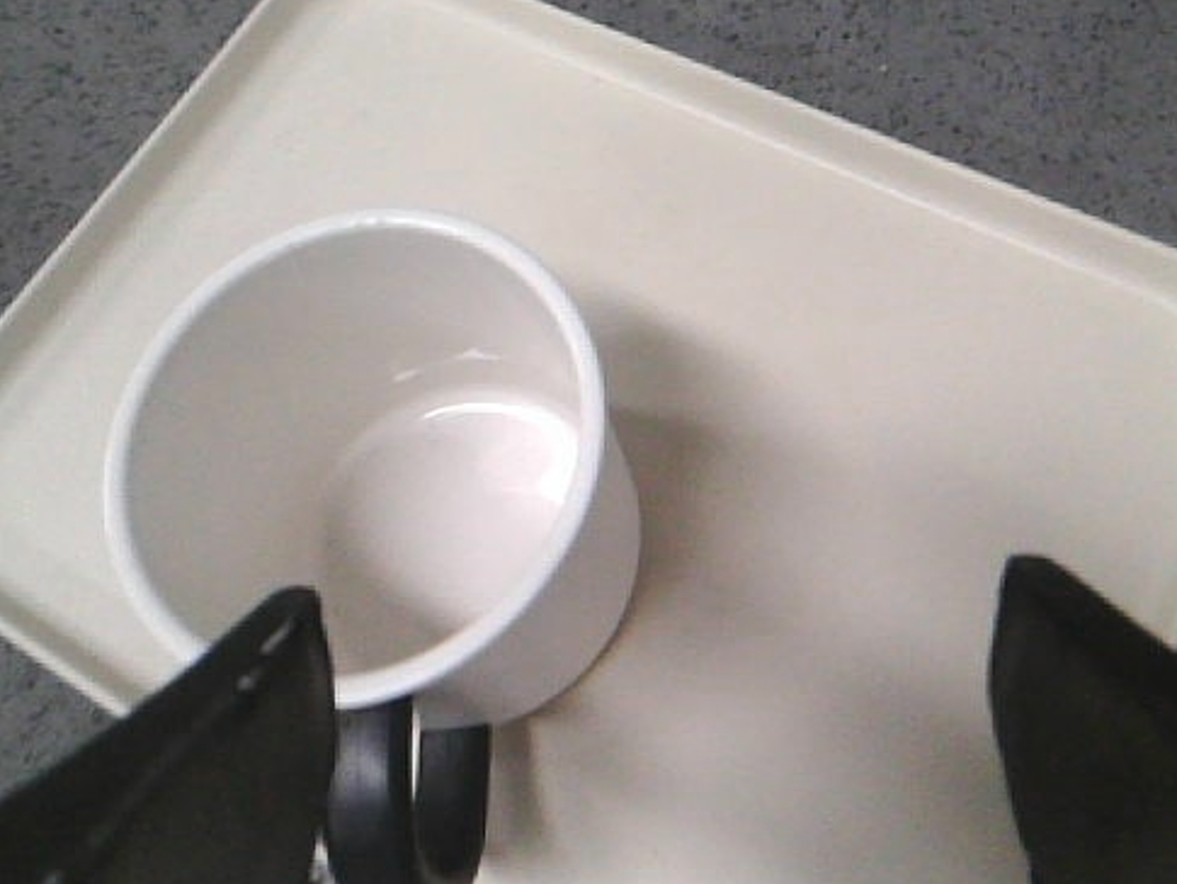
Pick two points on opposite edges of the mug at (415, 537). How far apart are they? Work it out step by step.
True size ≈ 11.3 cm
Endpoints: (219, 273), (539, 704)
Apparent size = √((539 - 219)² + (704 - 273)²) = 537 px
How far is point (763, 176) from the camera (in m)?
0.33
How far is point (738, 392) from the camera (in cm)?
30.8
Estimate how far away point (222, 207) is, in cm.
35.3
